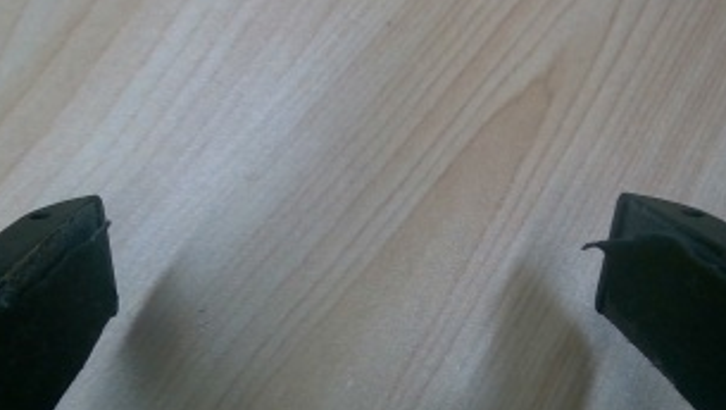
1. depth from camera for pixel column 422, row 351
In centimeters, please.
around 10.1 cm
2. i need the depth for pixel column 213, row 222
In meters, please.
around 0.107 m
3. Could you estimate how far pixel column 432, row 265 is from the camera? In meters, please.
around 0.107 m
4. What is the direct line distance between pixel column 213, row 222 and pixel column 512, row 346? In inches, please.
around 2.6 in
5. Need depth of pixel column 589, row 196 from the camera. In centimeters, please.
around 11.6 cm
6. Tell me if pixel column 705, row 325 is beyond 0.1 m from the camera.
no
